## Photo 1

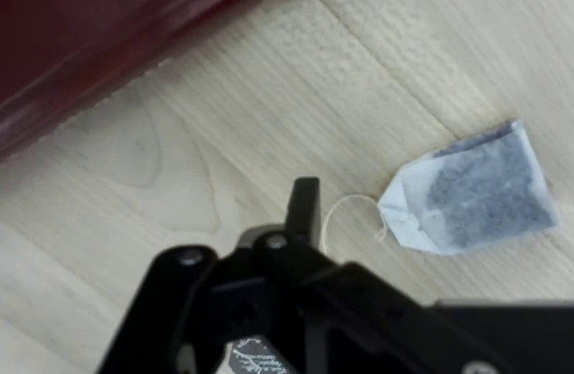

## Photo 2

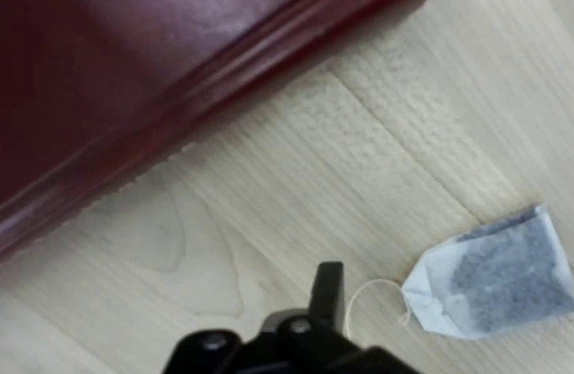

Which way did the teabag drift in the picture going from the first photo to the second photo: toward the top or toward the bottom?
Toward the bottom.

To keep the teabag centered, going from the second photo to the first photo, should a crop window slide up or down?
Up.

